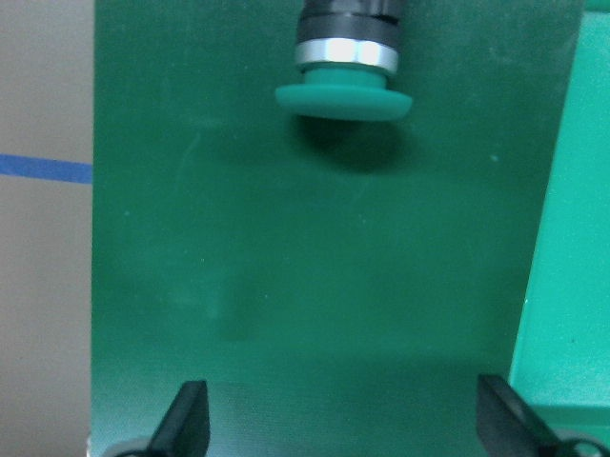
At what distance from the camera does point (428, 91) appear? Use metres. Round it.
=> About 0.14 metres.
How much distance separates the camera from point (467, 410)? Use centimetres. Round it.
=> About 16 centimetres.
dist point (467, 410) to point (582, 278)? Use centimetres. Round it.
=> About 11 centimetres.
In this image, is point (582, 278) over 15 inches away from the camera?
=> No.
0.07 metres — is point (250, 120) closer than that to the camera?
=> No.
